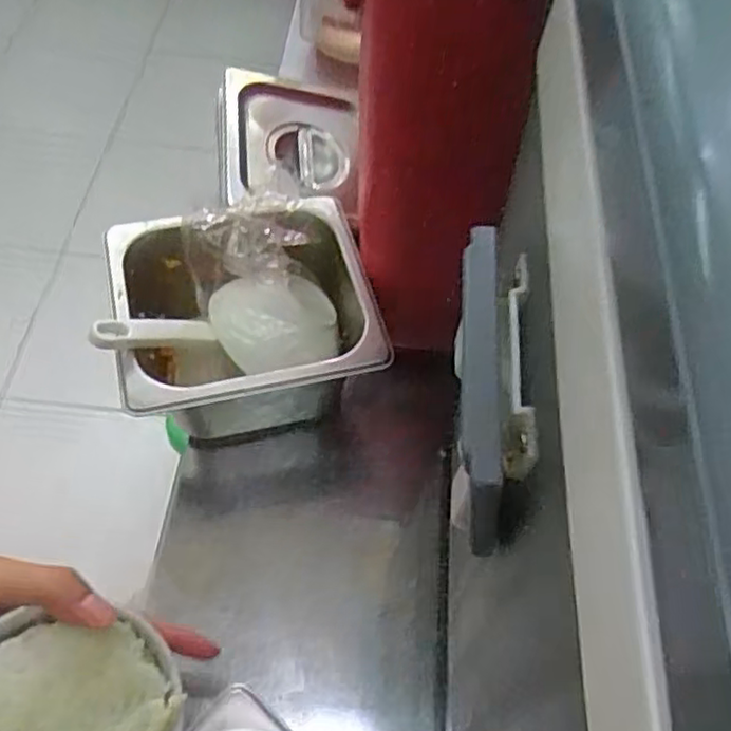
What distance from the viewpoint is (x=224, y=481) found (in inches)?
24.22

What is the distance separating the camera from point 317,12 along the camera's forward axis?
77.0 centimetres

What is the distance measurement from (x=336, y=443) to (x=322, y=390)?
0.433 ft

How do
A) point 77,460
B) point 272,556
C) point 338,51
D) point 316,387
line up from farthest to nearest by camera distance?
1. point 77,460
2. point 338,51
3. point 272,556
4. point 316,387

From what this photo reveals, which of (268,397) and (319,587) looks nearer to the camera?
(268,397)

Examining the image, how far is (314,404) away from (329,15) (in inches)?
18.62

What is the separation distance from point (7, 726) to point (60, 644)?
0.035 metres

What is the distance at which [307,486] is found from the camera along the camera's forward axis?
0.626 meters

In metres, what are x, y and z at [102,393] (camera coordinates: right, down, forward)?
(-0.666, 0.071, 1.841)

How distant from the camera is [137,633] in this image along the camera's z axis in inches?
12.93

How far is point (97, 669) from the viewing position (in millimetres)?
318

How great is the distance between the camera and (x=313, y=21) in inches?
30.96

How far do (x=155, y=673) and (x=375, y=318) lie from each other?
0.259 metres

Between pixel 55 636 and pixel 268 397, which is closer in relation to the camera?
pixel 55 636

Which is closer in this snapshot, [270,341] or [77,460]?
[270,341]

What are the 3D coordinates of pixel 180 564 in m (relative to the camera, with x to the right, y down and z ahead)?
(-0.168, 0.180, 0.656)

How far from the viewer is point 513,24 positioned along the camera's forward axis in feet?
1.118

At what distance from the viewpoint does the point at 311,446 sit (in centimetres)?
61.2

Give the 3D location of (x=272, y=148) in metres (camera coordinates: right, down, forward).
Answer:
(-0.087, -0.203, 0.677)

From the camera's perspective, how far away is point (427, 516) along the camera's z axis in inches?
25.27

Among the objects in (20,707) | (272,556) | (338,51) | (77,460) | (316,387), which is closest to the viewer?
(20,707)

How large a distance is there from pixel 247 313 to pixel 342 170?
23.5cm
